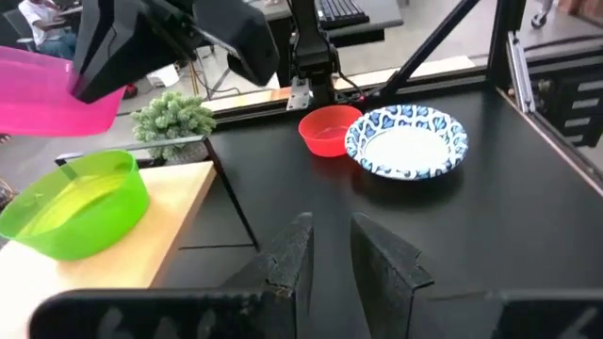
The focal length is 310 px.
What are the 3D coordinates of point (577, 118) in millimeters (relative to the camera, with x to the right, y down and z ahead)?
(628, -126, 694)

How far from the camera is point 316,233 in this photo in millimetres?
436

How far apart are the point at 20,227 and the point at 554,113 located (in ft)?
3.11

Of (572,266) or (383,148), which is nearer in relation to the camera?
(572,266)

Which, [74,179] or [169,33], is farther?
[74,179]

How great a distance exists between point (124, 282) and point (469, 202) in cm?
41.9

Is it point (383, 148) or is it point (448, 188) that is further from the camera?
point (383, 148)

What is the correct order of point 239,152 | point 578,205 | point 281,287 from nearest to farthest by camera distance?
1. point 281,287
2. point 578,205
3. point 239,152

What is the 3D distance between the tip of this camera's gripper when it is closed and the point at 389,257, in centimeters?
4.0

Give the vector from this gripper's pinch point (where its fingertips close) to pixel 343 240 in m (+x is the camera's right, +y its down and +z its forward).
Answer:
(0.043, 0.073, 0.306)

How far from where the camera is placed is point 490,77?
663 mm

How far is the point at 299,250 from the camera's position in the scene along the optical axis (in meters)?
0.07

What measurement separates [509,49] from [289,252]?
0.73 metres

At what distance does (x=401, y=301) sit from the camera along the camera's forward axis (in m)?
0.06

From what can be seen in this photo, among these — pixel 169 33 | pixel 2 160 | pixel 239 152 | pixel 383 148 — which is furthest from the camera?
pixel 2 160

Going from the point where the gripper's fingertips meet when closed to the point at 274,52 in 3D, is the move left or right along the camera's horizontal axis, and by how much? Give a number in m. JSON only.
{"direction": "left", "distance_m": 0.029}

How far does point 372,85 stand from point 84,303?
31.41 inches

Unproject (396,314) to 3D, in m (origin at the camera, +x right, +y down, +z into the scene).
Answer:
(0.019, 0.030, 0.064)

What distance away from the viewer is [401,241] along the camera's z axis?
82mm

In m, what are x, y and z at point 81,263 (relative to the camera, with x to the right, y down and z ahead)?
(-0.200, 0.081, 0.271)

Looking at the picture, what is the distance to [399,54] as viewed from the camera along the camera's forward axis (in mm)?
2918

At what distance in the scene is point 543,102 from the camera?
681 mm

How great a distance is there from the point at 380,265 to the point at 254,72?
5.99 inches

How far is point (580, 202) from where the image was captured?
0.39m

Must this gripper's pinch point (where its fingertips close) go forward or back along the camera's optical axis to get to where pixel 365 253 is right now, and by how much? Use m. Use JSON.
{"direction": "back", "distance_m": 0.027}

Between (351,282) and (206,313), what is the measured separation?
1.160 ft

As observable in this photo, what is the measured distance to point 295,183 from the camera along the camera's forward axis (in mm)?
532
